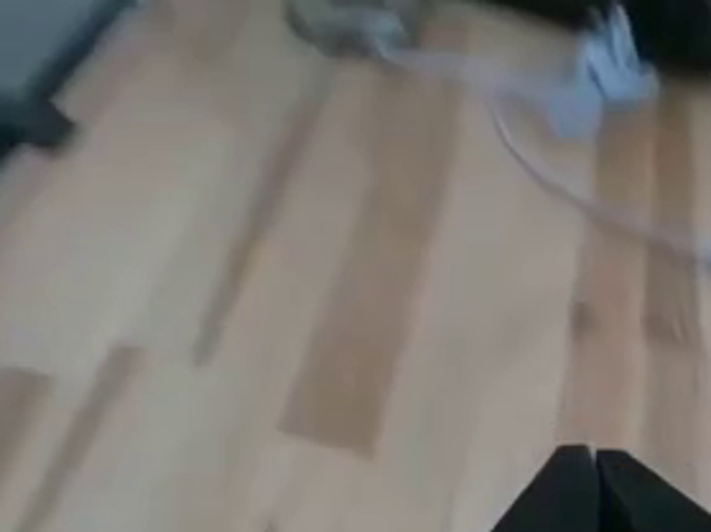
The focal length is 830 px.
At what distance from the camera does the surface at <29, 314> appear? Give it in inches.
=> 17.1in.
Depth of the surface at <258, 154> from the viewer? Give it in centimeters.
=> 52.4cm.
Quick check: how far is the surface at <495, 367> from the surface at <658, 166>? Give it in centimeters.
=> 22.1cm.
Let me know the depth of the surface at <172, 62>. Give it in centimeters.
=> 56.8cm.
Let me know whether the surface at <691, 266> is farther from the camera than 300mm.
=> Yes.
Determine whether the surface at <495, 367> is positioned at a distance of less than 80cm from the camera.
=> Yes.
